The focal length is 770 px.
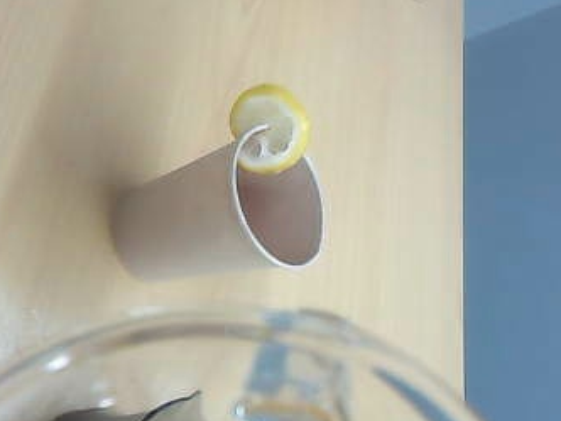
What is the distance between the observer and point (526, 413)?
5.742 ft

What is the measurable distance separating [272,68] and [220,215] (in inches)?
9.93

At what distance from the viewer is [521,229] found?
204.8 centimetres

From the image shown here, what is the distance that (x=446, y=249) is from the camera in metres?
0.78

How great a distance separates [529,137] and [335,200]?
1751 mm

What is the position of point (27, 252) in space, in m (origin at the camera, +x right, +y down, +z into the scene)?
(-0.118, 0.020, 0.365)

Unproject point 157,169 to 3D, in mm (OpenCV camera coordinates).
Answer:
(-71, -23, 451)

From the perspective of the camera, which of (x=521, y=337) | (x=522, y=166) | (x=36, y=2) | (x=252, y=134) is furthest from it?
(x=522, y=166)

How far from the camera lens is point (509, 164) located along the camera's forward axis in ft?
7.23

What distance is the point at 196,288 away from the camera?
455mm

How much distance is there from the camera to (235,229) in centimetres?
35.2

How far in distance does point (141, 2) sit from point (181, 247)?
0.17 metres

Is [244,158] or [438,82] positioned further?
[438,82]

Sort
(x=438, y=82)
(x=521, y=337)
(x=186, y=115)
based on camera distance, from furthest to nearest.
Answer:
(x=521, y=337) → (x=438, y=82) → (x=186, y=115)

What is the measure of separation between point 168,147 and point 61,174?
84 millimetres

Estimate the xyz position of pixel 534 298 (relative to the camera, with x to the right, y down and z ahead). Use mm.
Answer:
(642, 222, 1908)

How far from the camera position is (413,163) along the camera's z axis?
2.473 ft

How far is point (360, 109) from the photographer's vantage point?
2.257 ft

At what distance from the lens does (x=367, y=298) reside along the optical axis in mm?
618

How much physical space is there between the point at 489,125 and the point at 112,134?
2053mm

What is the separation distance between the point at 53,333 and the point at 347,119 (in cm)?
36.5

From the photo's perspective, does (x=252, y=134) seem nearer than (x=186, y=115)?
Yes

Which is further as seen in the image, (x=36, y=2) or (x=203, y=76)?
(x=203, y=76)
